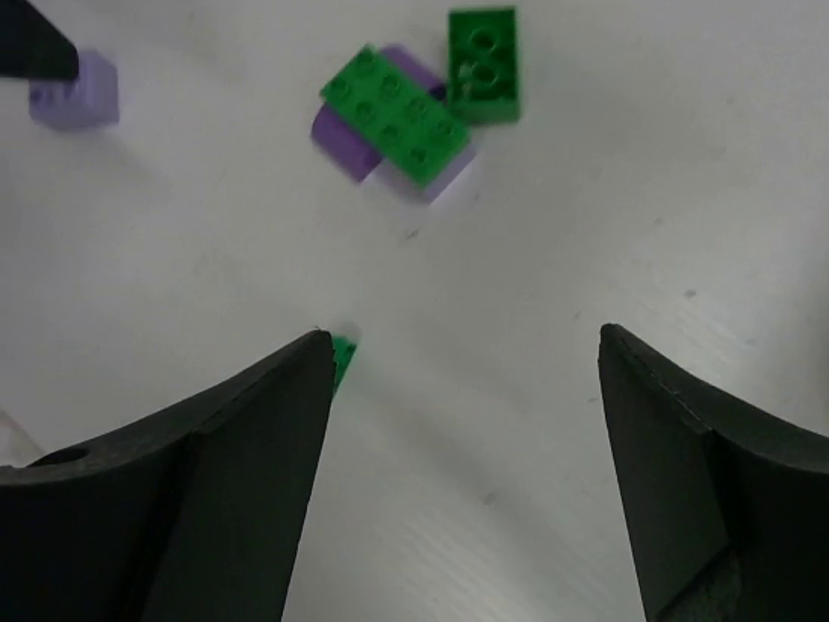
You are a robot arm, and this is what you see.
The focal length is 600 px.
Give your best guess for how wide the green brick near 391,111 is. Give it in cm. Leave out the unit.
3.2
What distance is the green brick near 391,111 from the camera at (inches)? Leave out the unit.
10.0
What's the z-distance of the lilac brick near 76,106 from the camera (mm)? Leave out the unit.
277
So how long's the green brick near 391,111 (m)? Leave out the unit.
0.063
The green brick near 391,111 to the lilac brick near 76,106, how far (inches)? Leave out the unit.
6.1
